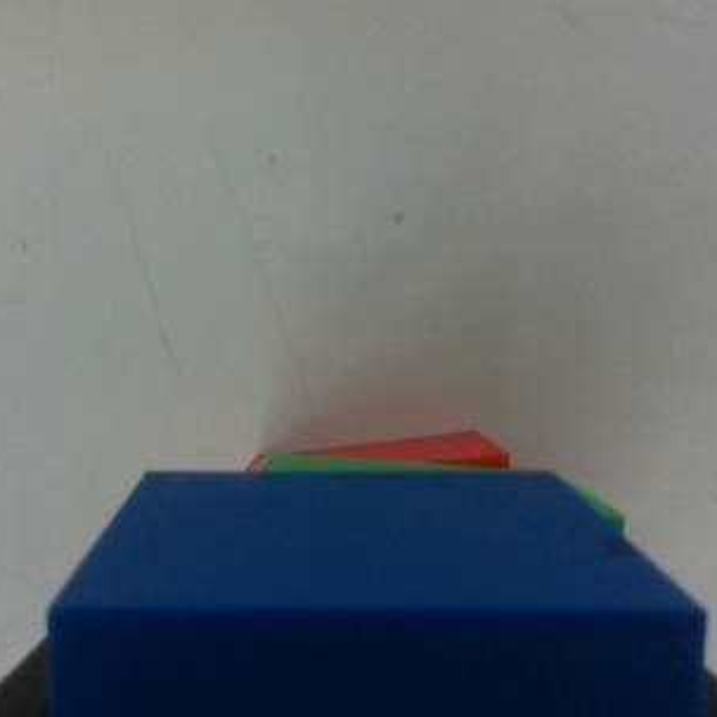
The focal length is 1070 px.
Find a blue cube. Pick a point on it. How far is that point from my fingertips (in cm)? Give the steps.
Where the fingertips would meet: pixel (351, 706), depth ≈ 11.9 cm
Blue cube: pixel (377, 656), depth ≈ 10.0 cm
Ahead = object depth - fingertip depth = 10.0 - 11.9 = -1.9 cm
Right of the fingertips ≈ 0.1 cm
Down from the fingertips ≈ -1.0 cm
Total distance = √(ahead² + right² + down²) = √((-1.9)² + 0.1² + (-1.0)²) = 2.1 cm
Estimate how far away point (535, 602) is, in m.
0.105
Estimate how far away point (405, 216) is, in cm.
23.8
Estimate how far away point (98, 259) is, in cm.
23.9
